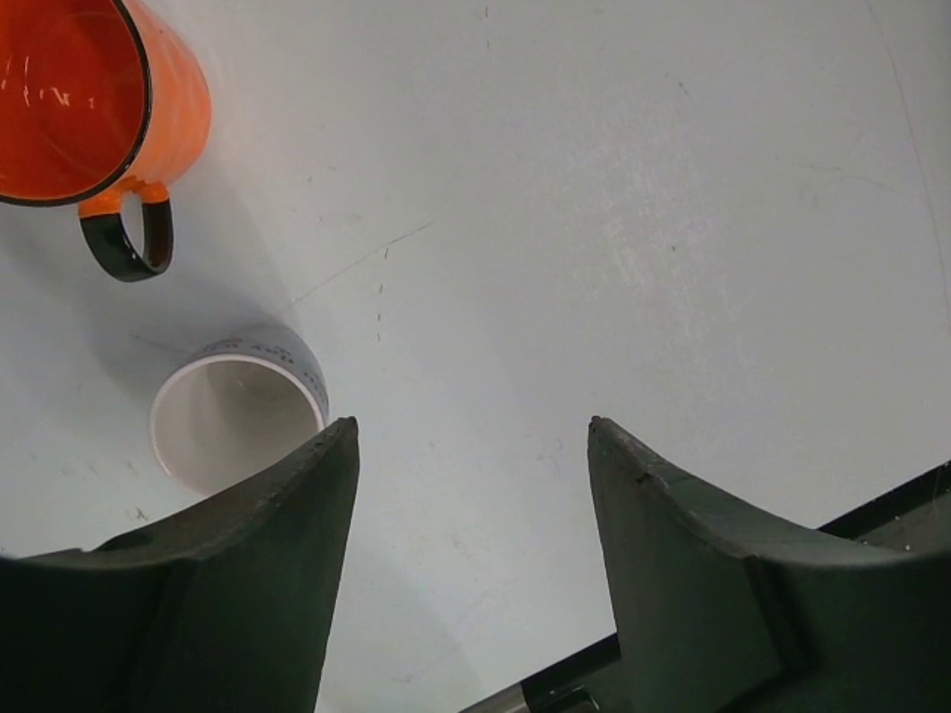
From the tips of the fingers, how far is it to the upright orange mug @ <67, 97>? 25.8 cm
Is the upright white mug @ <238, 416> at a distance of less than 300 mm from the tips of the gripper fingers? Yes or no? yes
